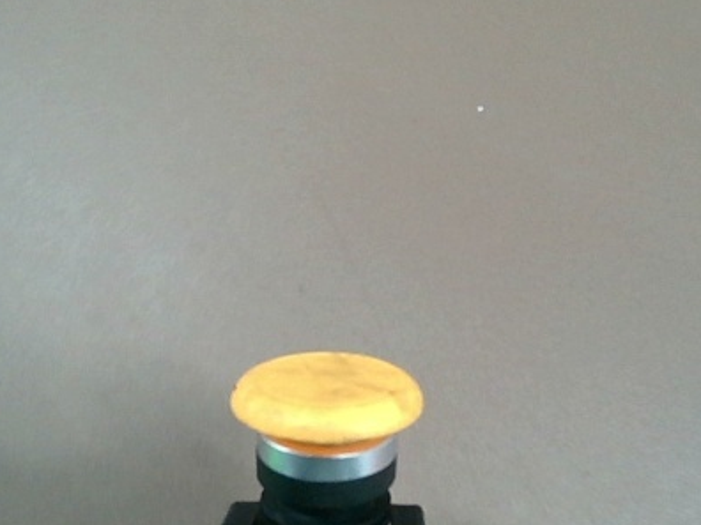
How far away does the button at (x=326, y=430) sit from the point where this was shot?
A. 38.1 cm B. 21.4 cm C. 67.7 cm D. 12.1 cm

D

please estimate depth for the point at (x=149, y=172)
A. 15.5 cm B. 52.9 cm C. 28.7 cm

C

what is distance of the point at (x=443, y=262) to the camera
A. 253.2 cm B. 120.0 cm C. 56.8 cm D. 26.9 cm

D

